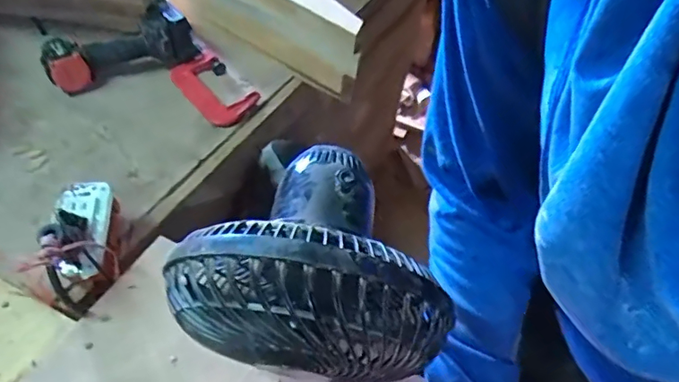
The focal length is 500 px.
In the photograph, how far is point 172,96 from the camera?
0.806m

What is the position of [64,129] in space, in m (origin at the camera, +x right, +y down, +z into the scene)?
(-0.391, -0.088, 0.695)

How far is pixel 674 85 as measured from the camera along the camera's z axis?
189mm

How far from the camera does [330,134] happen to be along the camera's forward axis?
3.744 feet

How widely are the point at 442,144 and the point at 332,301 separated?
0.580 ft

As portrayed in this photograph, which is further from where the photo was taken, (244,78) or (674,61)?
(244,78)

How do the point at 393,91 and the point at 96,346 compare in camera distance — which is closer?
the point at 96,346

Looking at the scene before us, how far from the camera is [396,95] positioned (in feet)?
5.312

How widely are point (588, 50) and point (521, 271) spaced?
0.260 meters

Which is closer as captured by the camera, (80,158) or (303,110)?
(80,158)

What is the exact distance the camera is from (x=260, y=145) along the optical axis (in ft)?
2.584

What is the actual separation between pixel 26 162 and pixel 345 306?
56.1 centimetres

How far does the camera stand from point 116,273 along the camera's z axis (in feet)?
1.773

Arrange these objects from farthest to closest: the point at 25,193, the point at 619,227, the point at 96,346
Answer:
the point at 25,193 → the point at 96,346 → the point at 619,227

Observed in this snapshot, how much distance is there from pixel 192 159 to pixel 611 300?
1.943ft

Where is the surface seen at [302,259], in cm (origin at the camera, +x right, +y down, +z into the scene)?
(-2.2, 4.0, 29.1)

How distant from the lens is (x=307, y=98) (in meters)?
0.889

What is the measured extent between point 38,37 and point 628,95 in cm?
87.8

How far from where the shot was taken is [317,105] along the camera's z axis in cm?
93.5

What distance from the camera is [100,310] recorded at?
505mm

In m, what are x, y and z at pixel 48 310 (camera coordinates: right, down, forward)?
(-0.312, 0.128, 0.515)

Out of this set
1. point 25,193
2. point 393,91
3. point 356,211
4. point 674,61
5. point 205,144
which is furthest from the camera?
point 393,91

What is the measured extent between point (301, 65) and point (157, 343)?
476 millimetres
